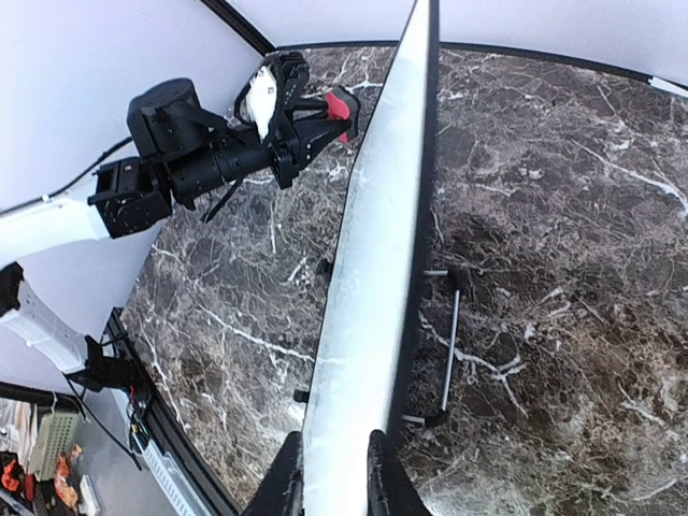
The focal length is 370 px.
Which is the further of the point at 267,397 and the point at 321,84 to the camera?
the point at 321,84

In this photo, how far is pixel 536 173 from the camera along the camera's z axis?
0.340 m

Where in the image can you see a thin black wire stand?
(449, 344)

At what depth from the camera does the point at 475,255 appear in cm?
35.5

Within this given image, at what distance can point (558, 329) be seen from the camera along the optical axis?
0.939ft

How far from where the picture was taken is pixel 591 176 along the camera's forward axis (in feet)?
1.001

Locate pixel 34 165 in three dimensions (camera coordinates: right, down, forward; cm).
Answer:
(-58.4, -18.3, 53.7)

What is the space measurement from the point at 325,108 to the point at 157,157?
0.194 metres

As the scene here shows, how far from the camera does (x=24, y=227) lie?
297 mm

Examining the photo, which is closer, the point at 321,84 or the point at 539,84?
the point at 539,84

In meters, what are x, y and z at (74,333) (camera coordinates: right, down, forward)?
(-0.436, 0.126, 0.504)

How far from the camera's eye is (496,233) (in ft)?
1.145

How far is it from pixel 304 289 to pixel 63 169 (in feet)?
1.849

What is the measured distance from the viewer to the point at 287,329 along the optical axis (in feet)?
1.505

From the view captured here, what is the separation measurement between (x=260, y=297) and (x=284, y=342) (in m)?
0.081

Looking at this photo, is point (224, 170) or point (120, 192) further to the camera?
point (224, 170)

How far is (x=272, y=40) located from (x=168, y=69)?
0.252 m

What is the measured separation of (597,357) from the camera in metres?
0.258
